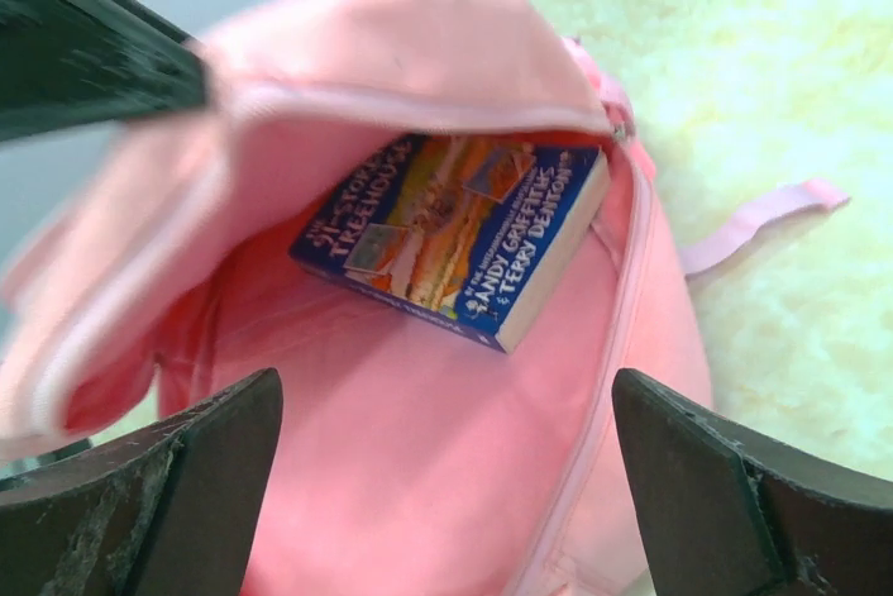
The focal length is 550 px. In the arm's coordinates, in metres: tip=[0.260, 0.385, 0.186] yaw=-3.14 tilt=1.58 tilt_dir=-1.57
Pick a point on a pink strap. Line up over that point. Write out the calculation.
Pink strap: pixel (811, 195)
Spot straight below the gripper: (539, 528)
Gap right in the image ≈ 0.186 m
Gap up in the image ≈ 0.195 m
Image right, in the arm's axes = (cos(yaw), sin(yaw)) = (cos(-3.14), sin(-3.14)) = (-1.000, -0.002)
Image up, in the arm's axes = (-sin(yaw), cos(yaw)) = (0.002, -1.000)
Move = gap right * image right + gap up * image up = 0.186 * (-1.000, -0.002) + 0.195 * (0.002, -1.000) = (-0.186, -0.195) m
New position = tip + move = (0.260, 0.385) + (-0.186, -0.195) = (0.074, 0.190) m
Length of the move = sqrt((-0.186)^2 + (-0.195)^2) = 0.269 m
Lined up before moving (within 0.02 m)? 0.269 >= 0.02, so no
